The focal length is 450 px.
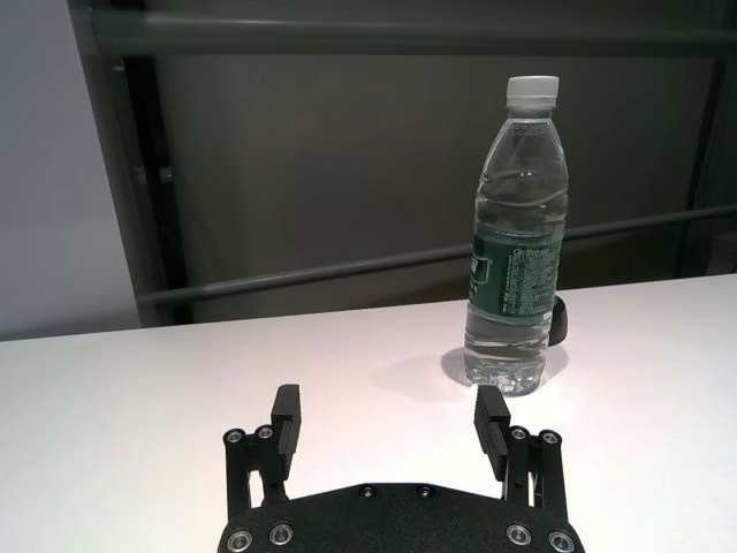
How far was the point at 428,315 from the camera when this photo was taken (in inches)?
18.28

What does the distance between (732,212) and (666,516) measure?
1.15 metres

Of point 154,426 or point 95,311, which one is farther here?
point 95,311

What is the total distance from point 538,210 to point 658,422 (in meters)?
0.17

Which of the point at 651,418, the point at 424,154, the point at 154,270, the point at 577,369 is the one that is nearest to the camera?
the point at 651,418

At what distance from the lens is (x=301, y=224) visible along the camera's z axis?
874 mm

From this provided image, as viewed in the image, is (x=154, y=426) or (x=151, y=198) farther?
(x=151, y=198)

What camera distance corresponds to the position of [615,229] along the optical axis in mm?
933

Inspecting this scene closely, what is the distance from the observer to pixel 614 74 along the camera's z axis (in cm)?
98.5

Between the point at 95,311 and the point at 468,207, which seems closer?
the point at 95,311

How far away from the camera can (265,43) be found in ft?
1.90

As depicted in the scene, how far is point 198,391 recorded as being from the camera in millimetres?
351

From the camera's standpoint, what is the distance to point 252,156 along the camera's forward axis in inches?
31.59

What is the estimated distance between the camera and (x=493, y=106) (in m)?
0.91

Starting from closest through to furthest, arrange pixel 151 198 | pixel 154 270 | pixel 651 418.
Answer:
pixel 651 418 < pixel 154 270 < pixel 151 198

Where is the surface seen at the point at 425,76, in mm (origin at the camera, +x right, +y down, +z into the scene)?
(115, -375, 848)

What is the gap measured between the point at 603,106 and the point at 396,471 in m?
1.03

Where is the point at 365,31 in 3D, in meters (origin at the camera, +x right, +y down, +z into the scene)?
(0.001, -0.336, 0.619)

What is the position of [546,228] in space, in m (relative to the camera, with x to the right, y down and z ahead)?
(0.113, -0.029, 0.280)

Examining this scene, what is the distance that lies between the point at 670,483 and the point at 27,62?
563 mm

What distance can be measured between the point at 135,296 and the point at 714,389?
0.54 metres

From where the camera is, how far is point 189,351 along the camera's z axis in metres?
0.41

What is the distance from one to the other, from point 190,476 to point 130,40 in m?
0.49
